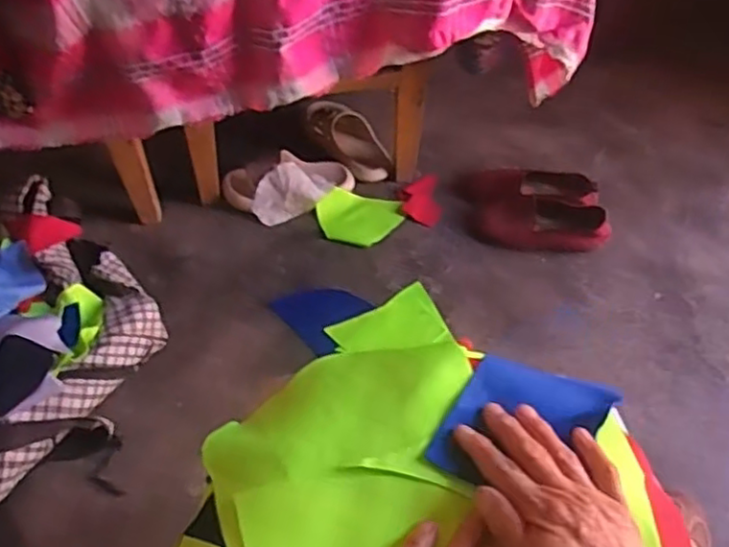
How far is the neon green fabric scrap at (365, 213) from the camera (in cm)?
118.5
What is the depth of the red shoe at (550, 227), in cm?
115.7
